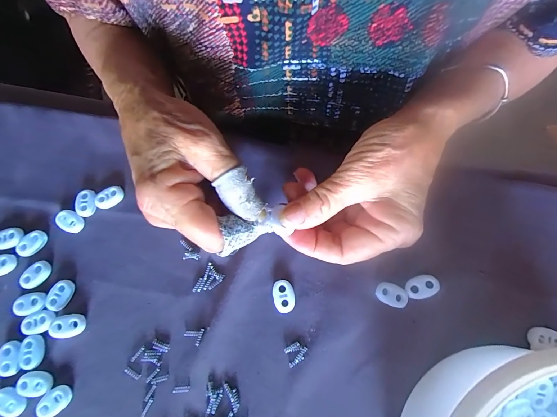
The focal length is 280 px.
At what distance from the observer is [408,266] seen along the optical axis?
21.2cm

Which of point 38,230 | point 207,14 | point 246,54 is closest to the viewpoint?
point 207,14

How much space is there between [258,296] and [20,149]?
0.795ft

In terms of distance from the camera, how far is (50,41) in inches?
22.23

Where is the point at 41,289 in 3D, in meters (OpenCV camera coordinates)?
(-0.179, 0.061, 0.213)

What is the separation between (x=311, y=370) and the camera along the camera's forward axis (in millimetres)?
196

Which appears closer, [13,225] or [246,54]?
[246,54]

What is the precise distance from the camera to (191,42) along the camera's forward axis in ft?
0.723

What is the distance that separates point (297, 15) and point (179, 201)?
0.129m

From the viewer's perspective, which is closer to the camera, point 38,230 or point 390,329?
point 390,329

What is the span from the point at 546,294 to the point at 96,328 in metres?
0.330

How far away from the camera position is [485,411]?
0.405ft

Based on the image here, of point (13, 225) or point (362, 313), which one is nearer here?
point (362, 313)

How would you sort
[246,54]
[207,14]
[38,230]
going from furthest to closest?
[38,230]
[246,54]
[207,14]

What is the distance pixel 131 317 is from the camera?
0.686 ft

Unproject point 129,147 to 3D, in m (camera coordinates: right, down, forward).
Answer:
(-0.086, -0.035, 0.163)

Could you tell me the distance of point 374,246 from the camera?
0.557 ft

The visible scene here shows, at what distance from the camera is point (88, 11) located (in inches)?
8.92

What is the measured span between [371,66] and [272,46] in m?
0.071

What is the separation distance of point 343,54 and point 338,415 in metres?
0.246

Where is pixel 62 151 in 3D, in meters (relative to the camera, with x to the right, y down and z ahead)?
(-0.188, -0.049, 0.245)

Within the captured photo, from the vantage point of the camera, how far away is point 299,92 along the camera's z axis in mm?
231

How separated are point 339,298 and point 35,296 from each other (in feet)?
0.735
